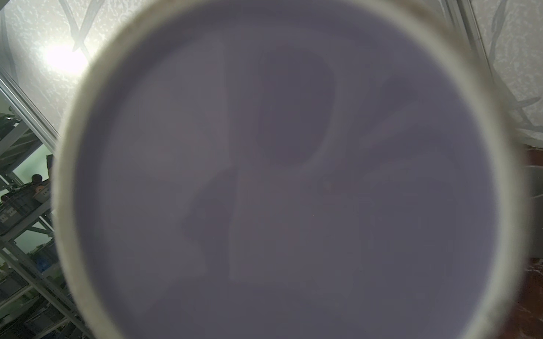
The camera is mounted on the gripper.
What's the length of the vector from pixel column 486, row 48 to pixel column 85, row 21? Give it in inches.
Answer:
About 37.7 inches
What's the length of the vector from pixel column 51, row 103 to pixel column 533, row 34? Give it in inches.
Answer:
About 43.7 inches
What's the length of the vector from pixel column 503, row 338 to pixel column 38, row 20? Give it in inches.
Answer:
About 42.4 inches
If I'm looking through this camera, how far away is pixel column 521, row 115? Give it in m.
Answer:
About 0.665 metres
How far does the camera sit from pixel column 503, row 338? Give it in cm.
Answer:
About 37.2 centimetres
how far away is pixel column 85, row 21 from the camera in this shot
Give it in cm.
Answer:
About 58.2 centimetres
